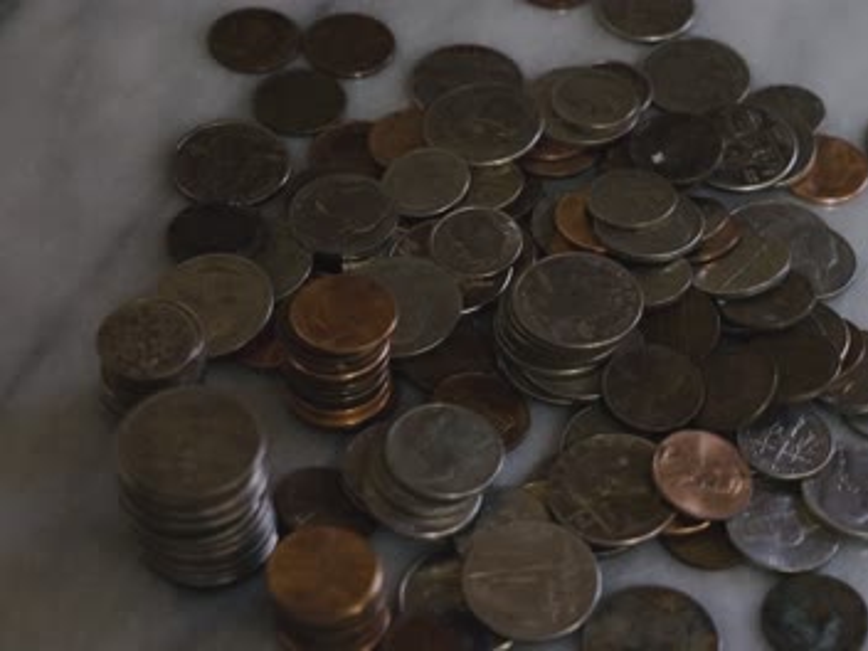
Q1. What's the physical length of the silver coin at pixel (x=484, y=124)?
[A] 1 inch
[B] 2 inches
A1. A

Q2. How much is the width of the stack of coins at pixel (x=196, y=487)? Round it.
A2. 1 inch

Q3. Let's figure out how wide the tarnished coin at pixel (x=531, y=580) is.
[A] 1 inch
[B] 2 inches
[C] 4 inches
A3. A

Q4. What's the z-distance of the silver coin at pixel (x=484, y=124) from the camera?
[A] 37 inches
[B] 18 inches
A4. B

